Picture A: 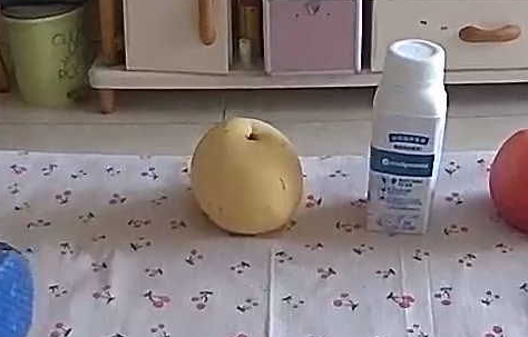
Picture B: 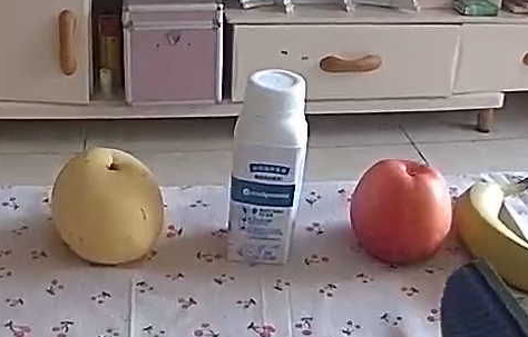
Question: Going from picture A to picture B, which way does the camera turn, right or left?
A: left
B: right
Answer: B

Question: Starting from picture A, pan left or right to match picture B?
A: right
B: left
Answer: A

